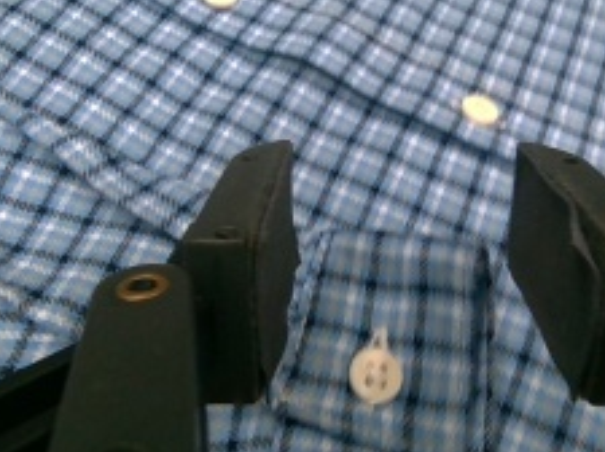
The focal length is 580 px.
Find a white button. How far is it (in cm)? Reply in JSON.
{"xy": [372, 372], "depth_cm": 11.5}
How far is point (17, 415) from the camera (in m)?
0.065
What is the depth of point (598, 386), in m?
0.075
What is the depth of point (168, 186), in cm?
13.6
